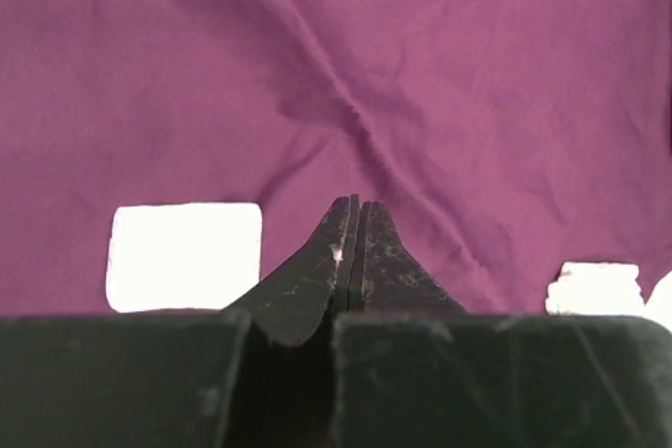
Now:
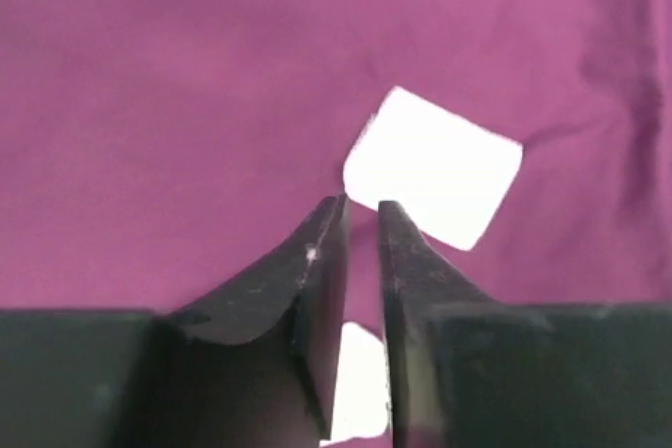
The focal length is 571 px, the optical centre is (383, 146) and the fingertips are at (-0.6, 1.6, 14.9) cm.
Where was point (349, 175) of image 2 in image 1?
[115, 295]
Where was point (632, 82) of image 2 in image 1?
[326, 106]
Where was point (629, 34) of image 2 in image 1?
[300, 71]
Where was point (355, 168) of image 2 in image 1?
[116, 287]
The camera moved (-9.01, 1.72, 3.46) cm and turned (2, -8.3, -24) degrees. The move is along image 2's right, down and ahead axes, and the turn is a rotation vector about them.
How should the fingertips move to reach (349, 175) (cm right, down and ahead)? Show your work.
Match in image 1: (115, 295)
Lens distortion: small
Without the rotation = (115, 295) rotated by (-2, 8.3, 24) degrees = (168, 207)
Shift in x = 168 − 349 = -181 px
Pixels from centre = 168 − 383 = -215 px
Depth = (focal length × move right − pixels from centre × move ahead) / shift = (571 × (-9.01) − (-215) × 3.46) / (-181) = (-5144.71 − (-743.9)) / (-181) = -4400.81 / (-181) = 24.3 cm
Right of the camera = (x − centre x) × depth / focal length = (349 − 383) × 24.3 / 571 = -1.4 cm
Down from the camera = (y − centre y) × depth / focal length = (175 − 146) × 24.3 / 571 = 1.2 cm
Offset = (right, down, depth) − fingertips = (-1.4, 1.2, 24.3) − (-0.6, 1.6, 14.9) = (-0.8, -0.4, 9.4) cm
Would the fingertips close on that exact spot? no
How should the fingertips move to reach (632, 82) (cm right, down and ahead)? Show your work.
Match in image 1: (326, 106)
Lens distortion: small
Without the rotation = (326, 106) rotated by (-2, 8.3, 24) degrees = (424, 123)
Shift in x = 424 − 632 = -208 px
Pixels from centre = 424 − 383 = 41 px
Depth = (focal length × move right − pixels from centre × move ahead) / shift = (571 × (-9.01) − 41 × 3.46) / (-208) = (-5144.71 − 141.86) / (-208) = -5286.57 / (-208) = 25.4 cm
Right of the camera = (x − centre x) × depth / focal length = (632 − 383) × 25.4 / 571 = 11.1 cm
Down from the camera = (y − centre y) × depth / focal length = (82 − 146) × 25.4 / 571 = -2.8 cm
Offset = (right, down, depth) − fingertips = (11.1, -2.8, 25.4) − (-0.6, 1.6, 14.9) = (11.7, -4.4, 10.5) cm
Would the fingertips close on that exact spot? no
